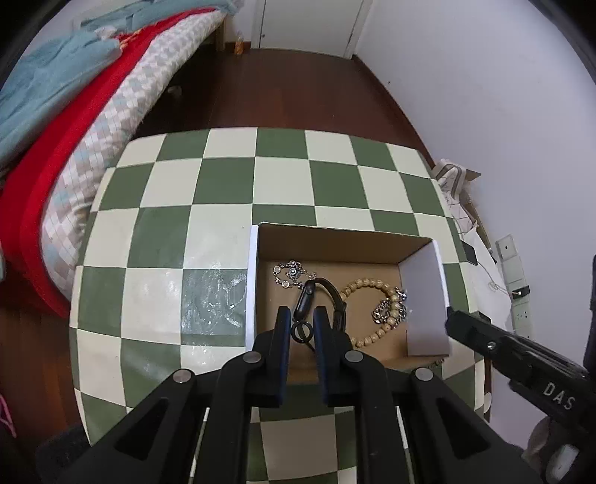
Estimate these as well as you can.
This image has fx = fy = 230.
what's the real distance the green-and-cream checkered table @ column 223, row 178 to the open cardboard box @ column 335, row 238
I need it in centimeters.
17.1 cm.
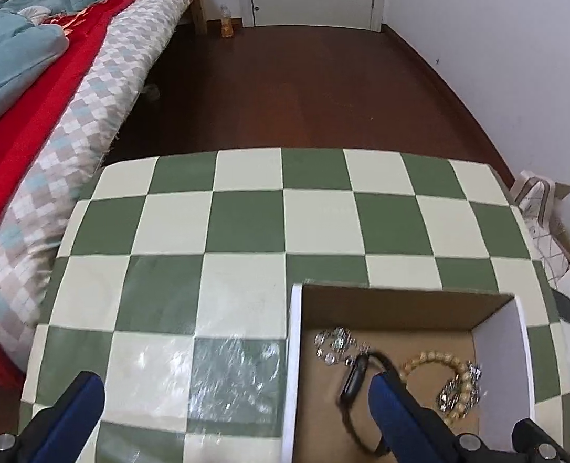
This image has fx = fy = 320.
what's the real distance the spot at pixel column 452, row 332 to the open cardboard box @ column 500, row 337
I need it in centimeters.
5.2 cm.
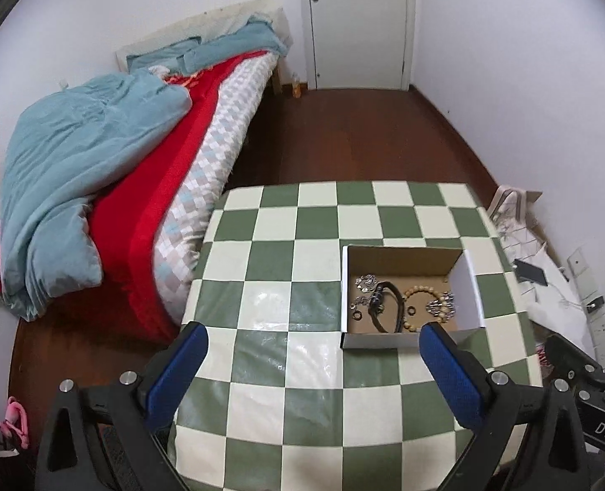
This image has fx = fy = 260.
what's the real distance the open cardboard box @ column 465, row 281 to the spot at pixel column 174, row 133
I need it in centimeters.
82.7 cm.
